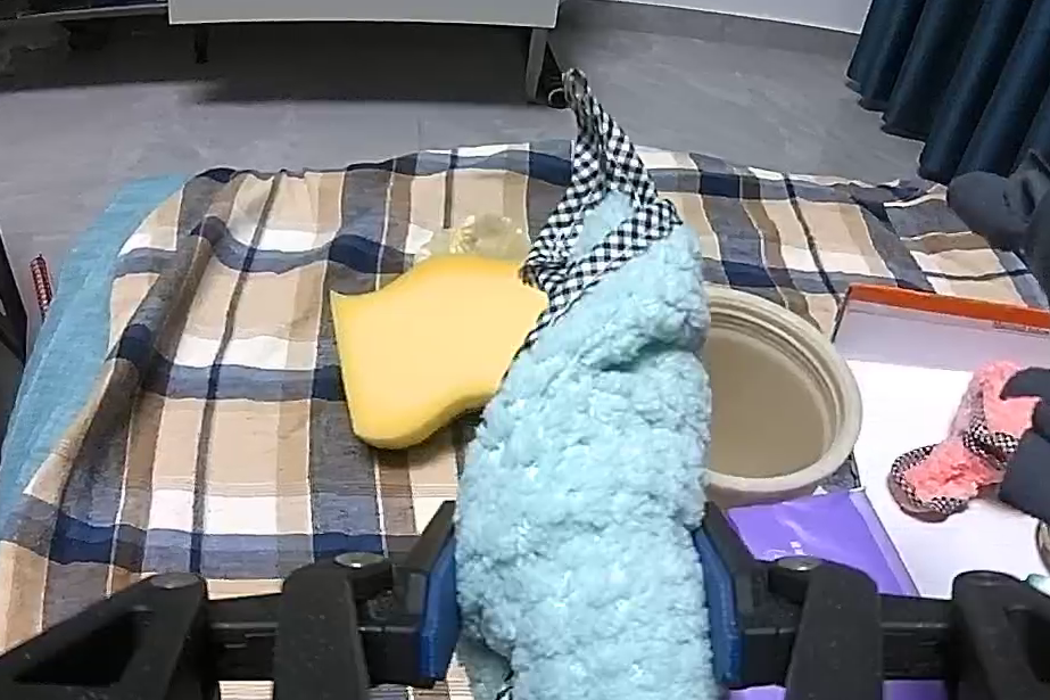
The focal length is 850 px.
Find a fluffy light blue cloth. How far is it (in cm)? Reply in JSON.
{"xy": [588, 464], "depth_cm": 11.8}
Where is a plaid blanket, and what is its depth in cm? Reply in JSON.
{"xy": [185, 419], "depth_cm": 32.0}
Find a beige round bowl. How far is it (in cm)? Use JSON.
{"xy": [782, 402], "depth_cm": 27.5}
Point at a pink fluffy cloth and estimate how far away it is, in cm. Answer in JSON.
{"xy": [952, 453], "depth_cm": 33.9}
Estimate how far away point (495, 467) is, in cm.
12.1
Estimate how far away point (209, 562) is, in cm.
27.5
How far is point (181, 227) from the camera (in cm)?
40.1
